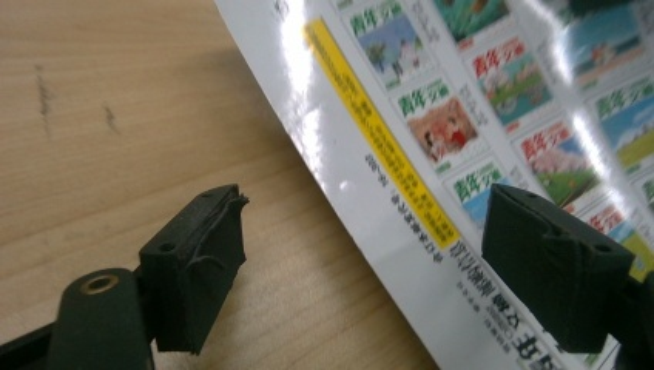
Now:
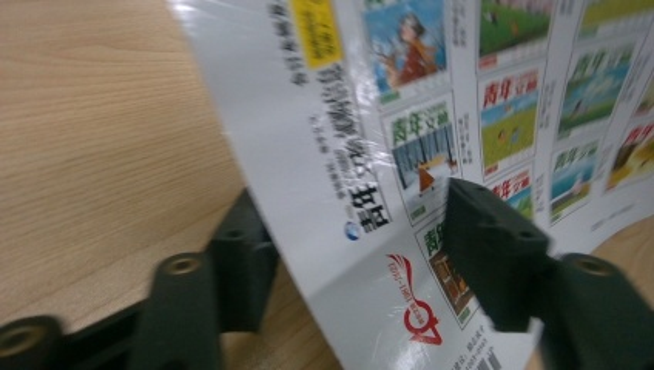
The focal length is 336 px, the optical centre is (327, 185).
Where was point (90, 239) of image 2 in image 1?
[190, 156]
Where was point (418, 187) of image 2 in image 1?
moved
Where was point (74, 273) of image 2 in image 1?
[178, 179]
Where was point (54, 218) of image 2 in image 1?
[165, 137]
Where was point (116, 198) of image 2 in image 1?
[211, 128]
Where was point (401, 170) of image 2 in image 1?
moved
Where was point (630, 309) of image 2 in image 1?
on the gripper
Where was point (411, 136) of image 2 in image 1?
moved
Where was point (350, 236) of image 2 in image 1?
moved
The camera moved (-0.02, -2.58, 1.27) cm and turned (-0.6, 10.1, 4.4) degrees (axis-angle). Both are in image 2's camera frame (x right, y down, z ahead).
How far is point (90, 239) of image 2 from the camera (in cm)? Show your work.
Same point in image 1: (190, 156)
Lens distortion: small
With the camera's turn undone = (190, 156) rotated by (0.6, -10.1, -4.4) degrees = (112, 164)
Shift in y = 164 - 239 = -75 px
Pixels from centre = 164 - 185 = -21 px
Depth = (focal length * move down - pixels from centre * move ahead) / shift = (336 * (-2.58) - (-21) * 1.27) / (-75) = (-866.88 - (-26.67)) / (-75) = -840.21 / (-75) = 11.2 cm
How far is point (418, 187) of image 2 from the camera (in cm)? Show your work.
Same point in image 1: it moved, so can't triangulate
Depth by eye: about 10.5 cm
